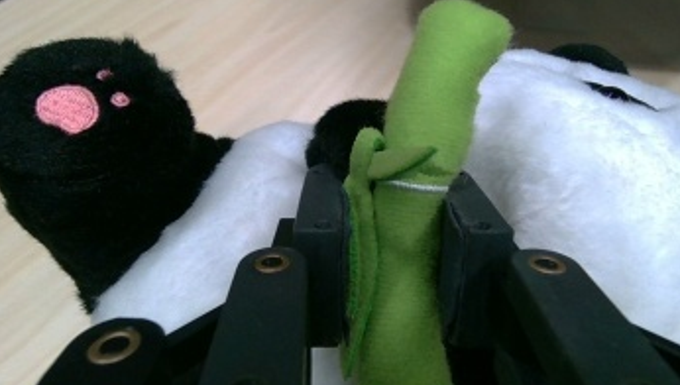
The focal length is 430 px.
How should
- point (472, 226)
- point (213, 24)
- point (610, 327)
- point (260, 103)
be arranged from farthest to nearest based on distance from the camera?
point (213, 24) > point (260, 103) > point (472, 226) > point (610, 327)

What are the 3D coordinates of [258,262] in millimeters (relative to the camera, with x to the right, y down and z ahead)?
(-14, 12, 72)

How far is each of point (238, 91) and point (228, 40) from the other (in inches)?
1.77

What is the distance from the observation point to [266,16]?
298mm

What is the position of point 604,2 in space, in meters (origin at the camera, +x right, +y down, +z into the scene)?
(0.189, -0.135, 0.293)

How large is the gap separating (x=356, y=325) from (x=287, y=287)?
0.109 feet

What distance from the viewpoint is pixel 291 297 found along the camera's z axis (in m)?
0.063

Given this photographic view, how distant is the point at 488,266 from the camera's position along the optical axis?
0.251 ft

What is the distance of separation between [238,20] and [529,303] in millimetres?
290

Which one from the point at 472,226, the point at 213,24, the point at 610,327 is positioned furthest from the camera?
the point at 213,24

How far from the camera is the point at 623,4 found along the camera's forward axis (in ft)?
0.958

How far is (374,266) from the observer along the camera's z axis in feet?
0.304

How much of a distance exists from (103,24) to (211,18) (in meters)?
0.077

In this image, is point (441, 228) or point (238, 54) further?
point (238, 54)

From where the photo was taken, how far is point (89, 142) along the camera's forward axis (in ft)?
0.268

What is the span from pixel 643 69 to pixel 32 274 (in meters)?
0.383

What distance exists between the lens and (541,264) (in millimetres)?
71

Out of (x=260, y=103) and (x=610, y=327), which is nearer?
(x=610, y=327)

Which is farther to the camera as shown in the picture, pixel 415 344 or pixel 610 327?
pixel 415 344

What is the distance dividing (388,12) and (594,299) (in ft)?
0.901

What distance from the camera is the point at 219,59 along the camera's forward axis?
284 mm

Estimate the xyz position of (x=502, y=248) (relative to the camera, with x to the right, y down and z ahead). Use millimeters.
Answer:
(29, 10, 76)

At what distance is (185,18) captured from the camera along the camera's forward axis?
0.300 metres
